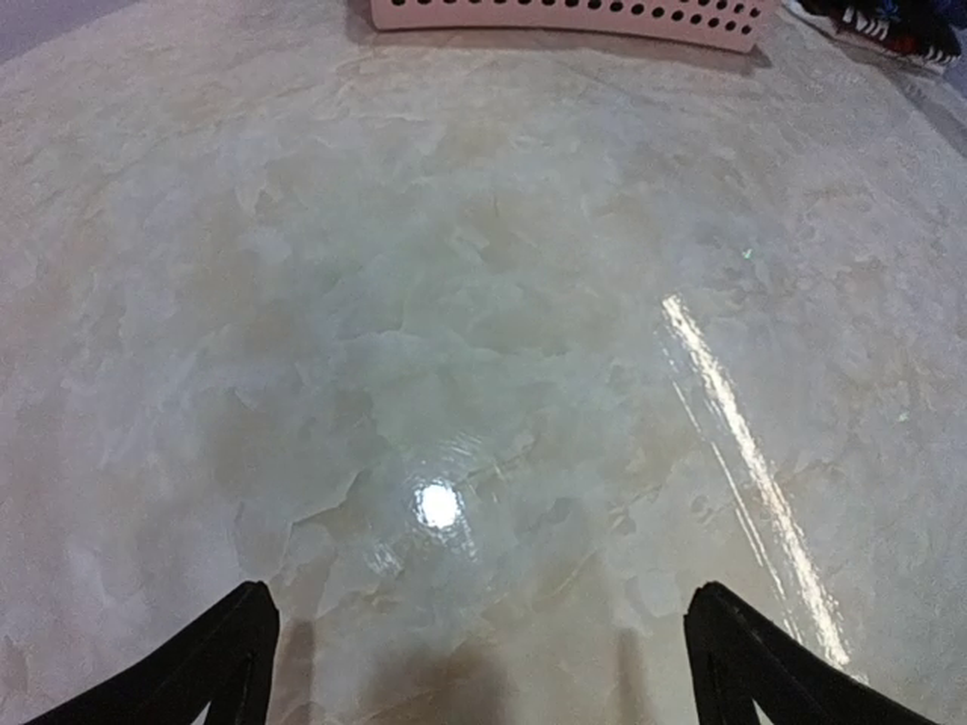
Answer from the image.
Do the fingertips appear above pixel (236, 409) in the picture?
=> No.
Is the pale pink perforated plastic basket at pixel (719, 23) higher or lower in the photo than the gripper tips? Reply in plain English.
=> The pale pink perforated plastic basket at pixel (719, 23) is higher in the photo.
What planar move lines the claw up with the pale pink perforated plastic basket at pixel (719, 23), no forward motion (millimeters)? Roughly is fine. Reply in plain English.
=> The offset is 161 mm right and 176 mm up.
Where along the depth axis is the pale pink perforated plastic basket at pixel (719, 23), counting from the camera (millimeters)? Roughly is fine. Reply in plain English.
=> The camera is 273 mm from the pale pink perforated plastic basket at pixel (719, 23).
